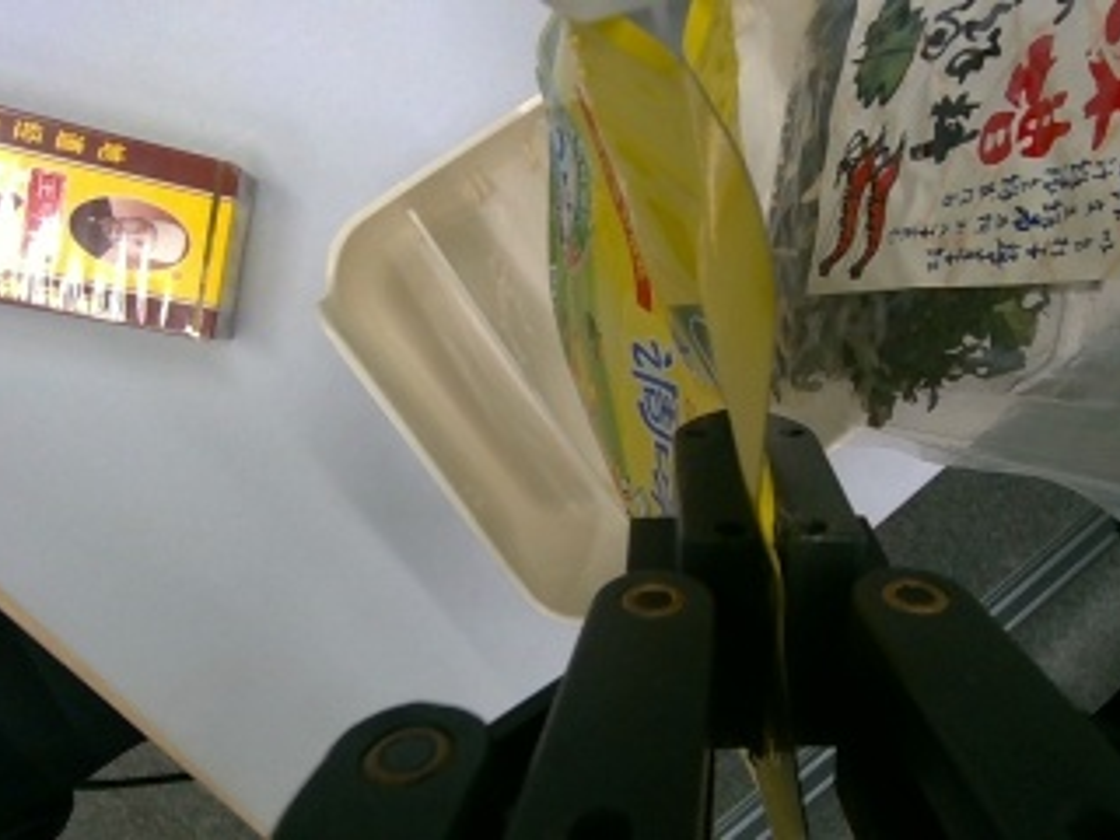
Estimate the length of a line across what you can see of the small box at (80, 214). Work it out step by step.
Physical span ≈ 5.7 cm
Edges: (63, 309), (96, 130)
Apparent span = sqrt((96 - 63)^2 + (309 - 130)^2) = 182 px
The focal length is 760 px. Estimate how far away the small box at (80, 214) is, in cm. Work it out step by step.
Depth = focal length * physical span / apparent span = 760 * 5.7 / 182 = 23.8 cm
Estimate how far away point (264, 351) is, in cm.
27.9
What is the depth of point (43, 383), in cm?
26.1
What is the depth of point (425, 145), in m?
0.285
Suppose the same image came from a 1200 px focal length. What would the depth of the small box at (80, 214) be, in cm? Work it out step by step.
Depth = focal length * physical span / apparent span = 1200 * 5.7 / 182 = 37.6 cm
